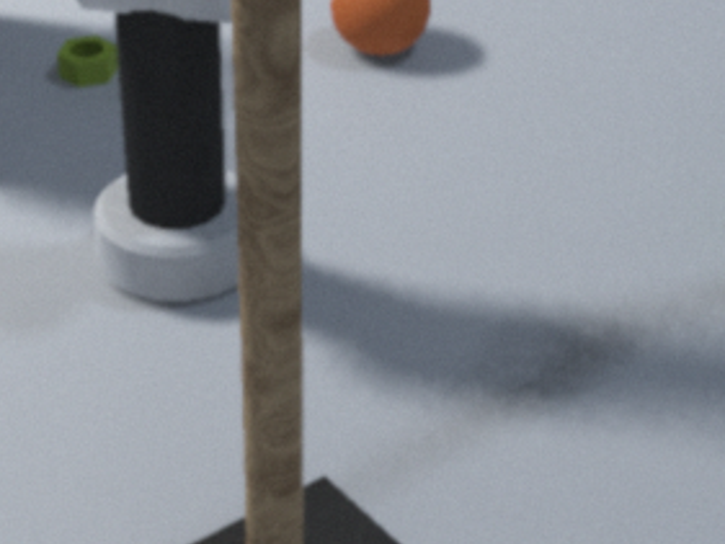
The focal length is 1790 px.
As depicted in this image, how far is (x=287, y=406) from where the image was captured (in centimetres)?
68.5

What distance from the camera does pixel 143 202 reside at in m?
0.89

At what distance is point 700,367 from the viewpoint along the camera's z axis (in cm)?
87.4

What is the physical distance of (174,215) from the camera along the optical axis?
89.3 cm

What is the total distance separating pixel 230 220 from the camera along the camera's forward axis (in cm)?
90.6

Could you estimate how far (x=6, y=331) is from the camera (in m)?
0.89

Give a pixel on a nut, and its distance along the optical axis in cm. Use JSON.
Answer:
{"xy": [89, 60], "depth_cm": 106.9}

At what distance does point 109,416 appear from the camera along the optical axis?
32.92 inches

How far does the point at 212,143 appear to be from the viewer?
88.1 centimetres
